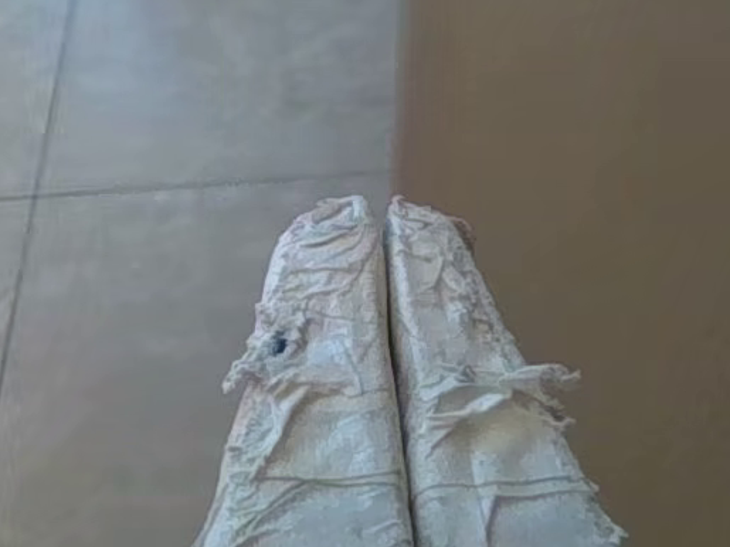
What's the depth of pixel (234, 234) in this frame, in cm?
103.4
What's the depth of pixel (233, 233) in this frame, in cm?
103.4
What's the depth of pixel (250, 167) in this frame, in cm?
110.5
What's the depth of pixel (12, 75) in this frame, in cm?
121.8
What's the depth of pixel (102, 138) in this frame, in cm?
113.7
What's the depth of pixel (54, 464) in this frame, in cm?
83.8
